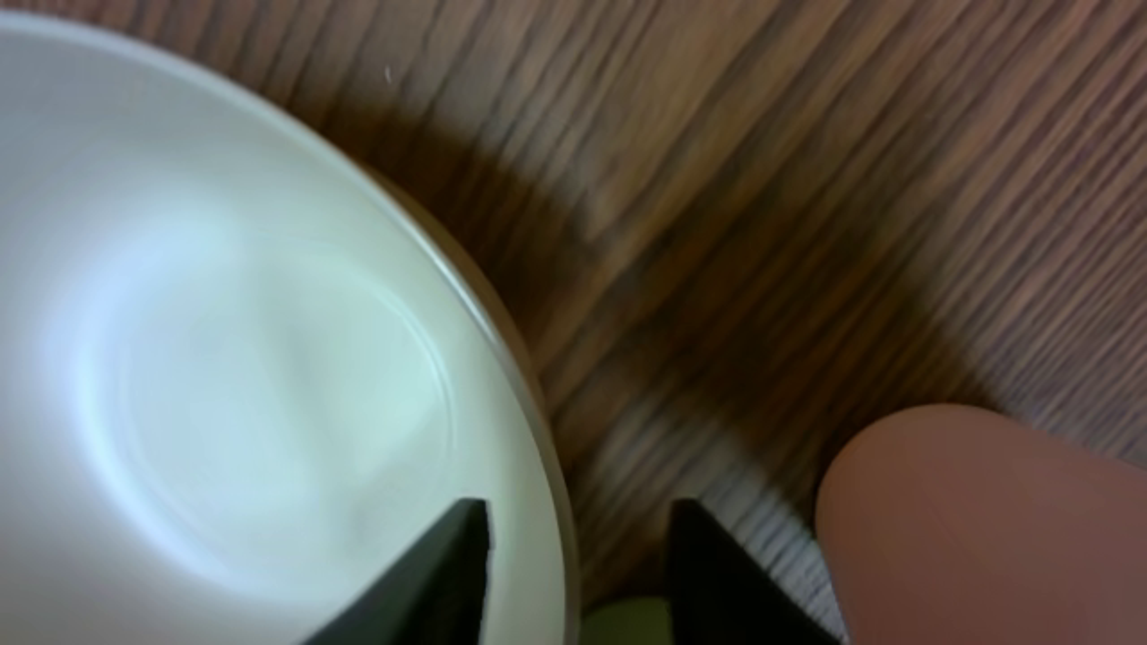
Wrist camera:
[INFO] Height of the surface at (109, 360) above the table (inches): 0
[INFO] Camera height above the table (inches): 6
